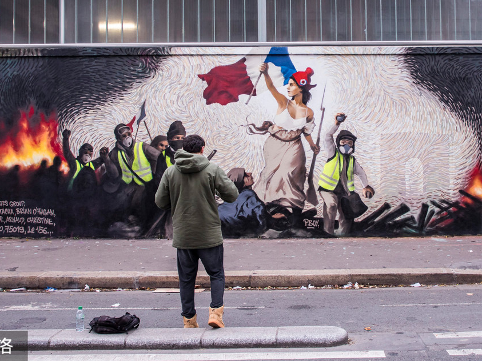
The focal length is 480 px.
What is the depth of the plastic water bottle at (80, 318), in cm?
468.4
